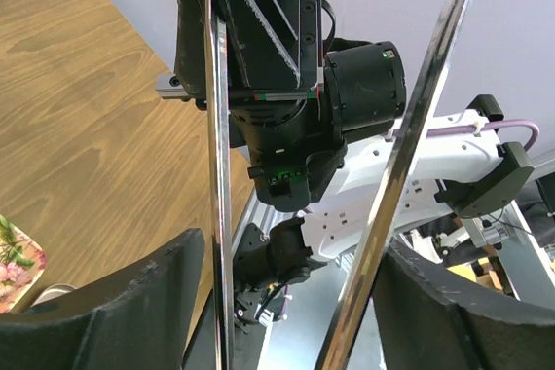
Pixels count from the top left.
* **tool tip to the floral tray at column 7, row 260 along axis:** 97 mm.
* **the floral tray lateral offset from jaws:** Left by 264 mm.
